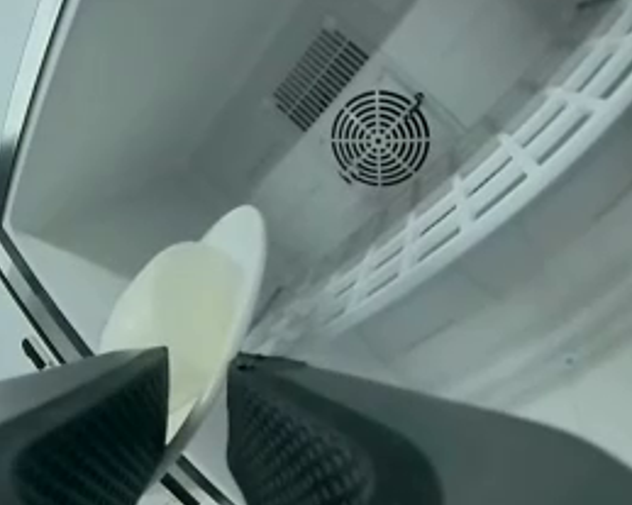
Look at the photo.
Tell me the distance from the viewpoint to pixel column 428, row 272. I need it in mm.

169 mm

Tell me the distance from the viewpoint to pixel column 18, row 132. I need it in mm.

164 mm

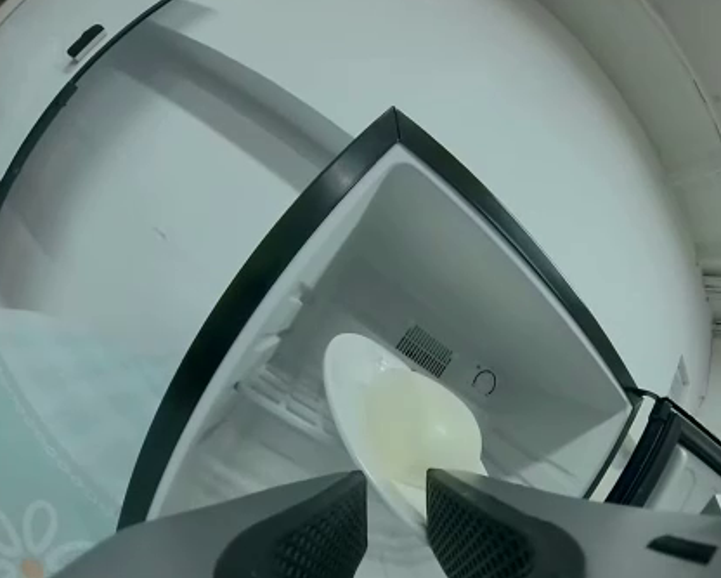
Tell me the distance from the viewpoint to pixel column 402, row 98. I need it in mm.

720 mm

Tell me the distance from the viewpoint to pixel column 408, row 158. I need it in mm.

174 mm

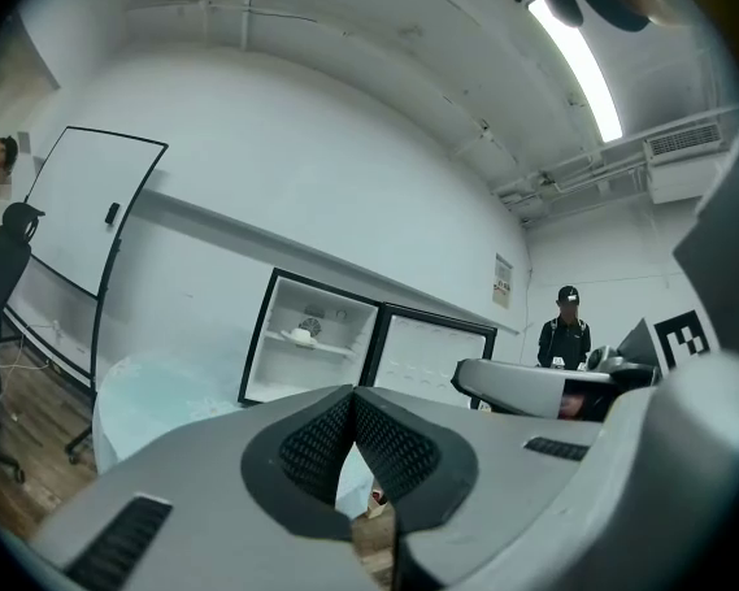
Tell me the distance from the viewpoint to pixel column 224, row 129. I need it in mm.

846 mm

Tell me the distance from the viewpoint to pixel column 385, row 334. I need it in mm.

690 mm

